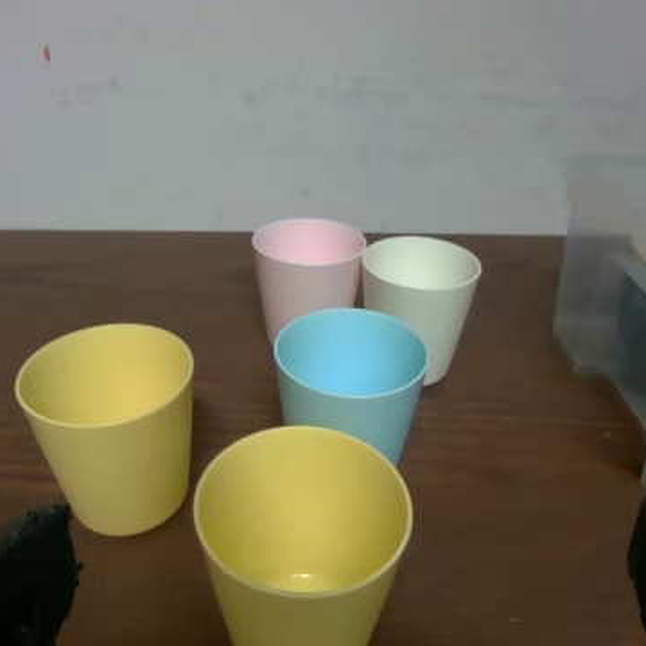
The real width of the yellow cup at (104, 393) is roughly 6 centimeters.
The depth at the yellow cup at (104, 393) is 29 centimeters.
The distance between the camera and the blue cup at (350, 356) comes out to 32 centimeters.
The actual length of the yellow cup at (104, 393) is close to 10 centimeters.
